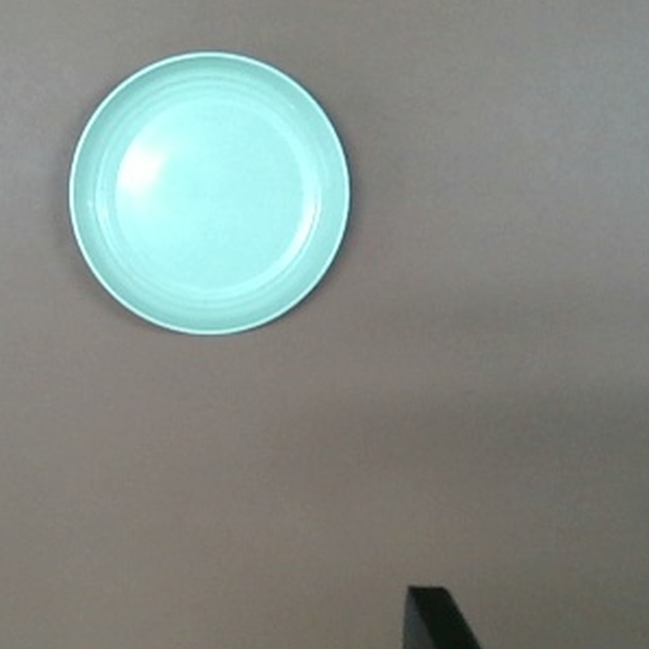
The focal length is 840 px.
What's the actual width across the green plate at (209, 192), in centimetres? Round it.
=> ~20 centimetres
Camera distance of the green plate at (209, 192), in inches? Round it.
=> ~24 inches
